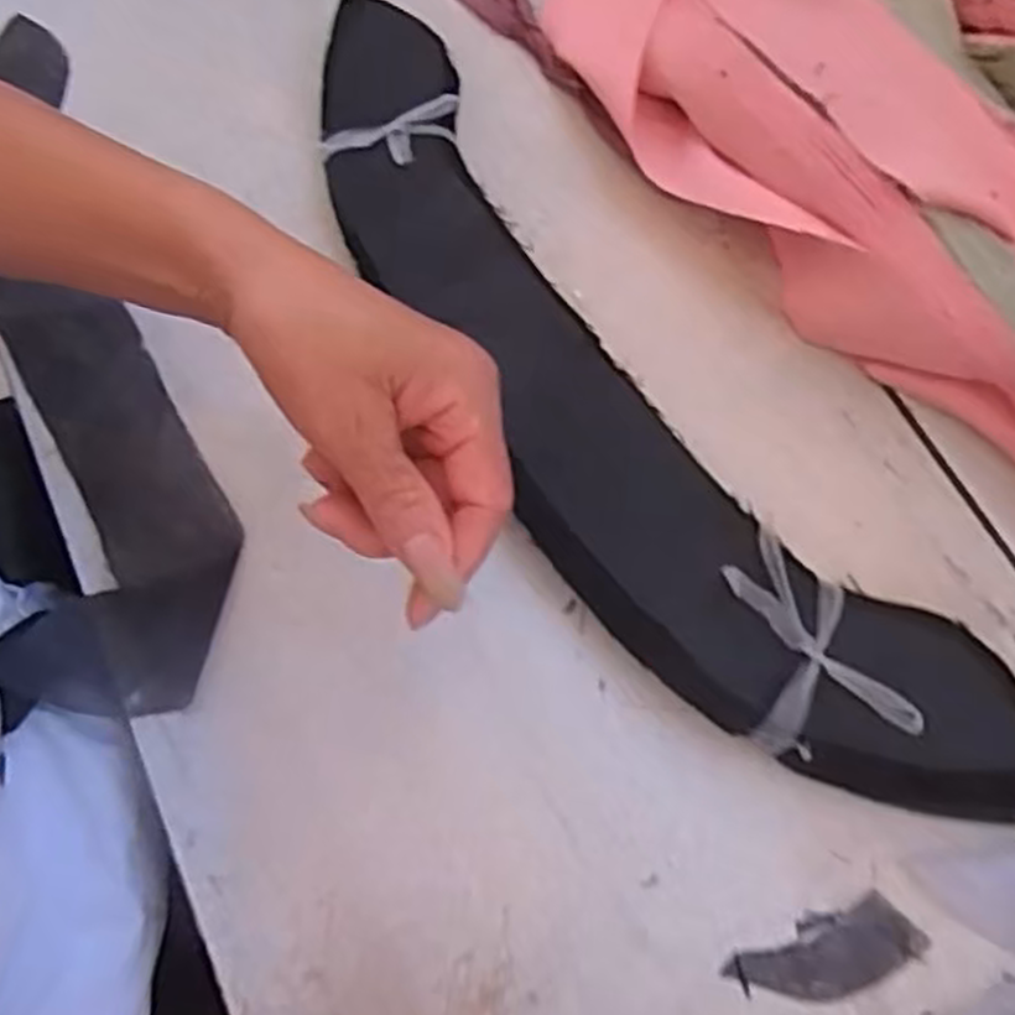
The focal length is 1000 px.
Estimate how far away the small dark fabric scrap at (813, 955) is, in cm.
34.7
